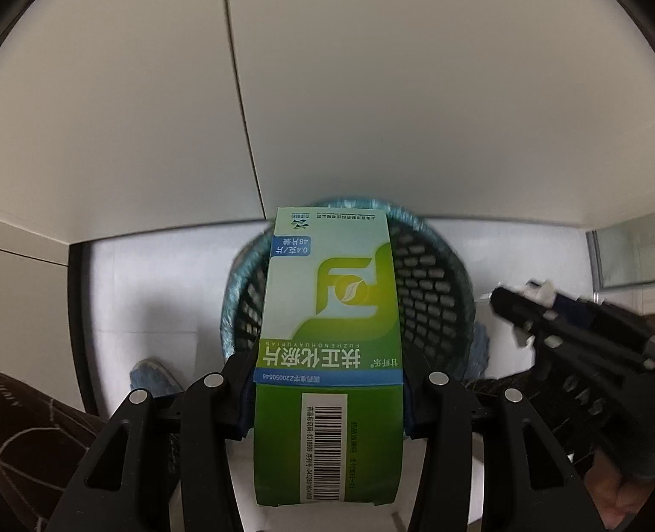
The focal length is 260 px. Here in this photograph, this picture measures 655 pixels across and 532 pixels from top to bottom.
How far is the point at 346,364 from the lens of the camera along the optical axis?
0.256 ft

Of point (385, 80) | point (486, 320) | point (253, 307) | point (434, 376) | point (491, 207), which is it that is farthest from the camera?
point (486, 320)

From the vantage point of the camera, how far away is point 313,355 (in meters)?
0.080

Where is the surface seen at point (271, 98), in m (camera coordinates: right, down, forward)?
(-0.036, -0.111, 0.145)

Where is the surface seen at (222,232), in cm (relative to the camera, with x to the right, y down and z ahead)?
(-20.5, -6.5, 48.2)

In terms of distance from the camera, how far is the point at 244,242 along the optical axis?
0.486m

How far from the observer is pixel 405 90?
0.469 ft

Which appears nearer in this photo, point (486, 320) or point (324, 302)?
point (324, 302)

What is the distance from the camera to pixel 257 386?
0.074 m

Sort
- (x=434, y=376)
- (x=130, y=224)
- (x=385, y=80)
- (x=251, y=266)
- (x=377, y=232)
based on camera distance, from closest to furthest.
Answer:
(x=434, y=376) < (x=377, y=232) < (x=385, y=80) < (x=251, y=266) < (x=130, y=224)

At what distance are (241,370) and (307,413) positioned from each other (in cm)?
2.8

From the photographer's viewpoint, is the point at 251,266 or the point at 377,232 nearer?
the point at 377,232

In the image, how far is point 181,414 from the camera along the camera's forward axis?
5.6 centimetres

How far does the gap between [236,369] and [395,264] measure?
312 mm

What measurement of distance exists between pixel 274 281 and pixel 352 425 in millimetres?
56

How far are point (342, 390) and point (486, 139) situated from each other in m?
0.246

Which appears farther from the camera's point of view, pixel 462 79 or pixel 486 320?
pixel 486 320

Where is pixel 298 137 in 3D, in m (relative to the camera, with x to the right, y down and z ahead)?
(-0.024, -0.106, 0.196)

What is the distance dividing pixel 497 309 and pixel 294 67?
18.4cm

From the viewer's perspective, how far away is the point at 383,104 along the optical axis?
0.519ft

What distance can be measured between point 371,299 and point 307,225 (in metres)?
0.039

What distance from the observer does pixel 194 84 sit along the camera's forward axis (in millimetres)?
117

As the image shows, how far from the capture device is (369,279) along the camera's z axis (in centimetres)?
9.3
